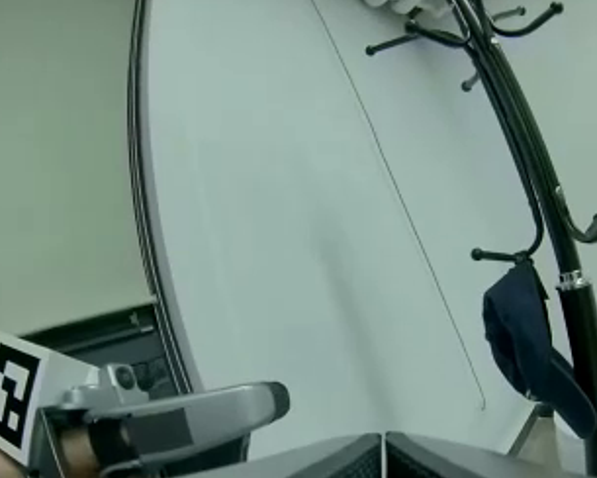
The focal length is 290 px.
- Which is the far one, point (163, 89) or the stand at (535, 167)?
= point (163, 89)
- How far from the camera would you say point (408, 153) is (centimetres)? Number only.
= 117
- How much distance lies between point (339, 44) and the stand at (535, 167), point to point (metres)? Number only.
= 1.14
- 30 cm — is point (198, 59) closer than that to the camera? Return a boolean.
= False
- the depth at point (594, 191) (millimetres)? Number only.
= 912
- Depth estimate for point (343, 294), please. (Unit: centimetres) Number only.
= 80
